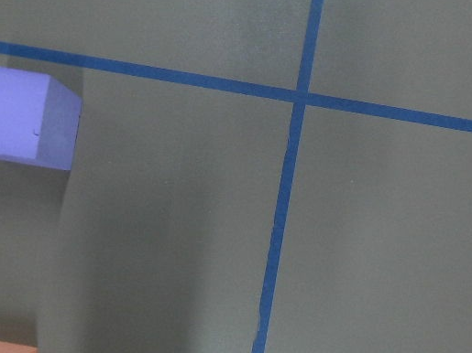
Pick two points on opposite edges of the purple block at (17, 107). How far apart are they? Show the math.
Real size ≈ 6.3 cm
Endpoints: (9, 160), (24, 71)
Apparent size = √((24 - 9)² + (160 - 71)²) = 90 px
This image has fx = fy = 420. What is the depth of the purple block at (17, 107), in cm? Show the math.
Distance from the camera = focal length · real size / apparent size = 420 · 6.3 / 90 = 29.4 cm
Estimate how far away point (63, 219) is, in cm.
35.0
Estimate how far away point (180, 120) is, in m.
0.354
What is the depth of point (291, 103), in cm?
35.7
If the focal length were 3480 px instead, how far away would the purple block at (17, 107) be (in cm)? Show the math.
Distance from the camera = focal length · real size / apparent size = 3480 · 6.3 / 90 = 243.6 cm
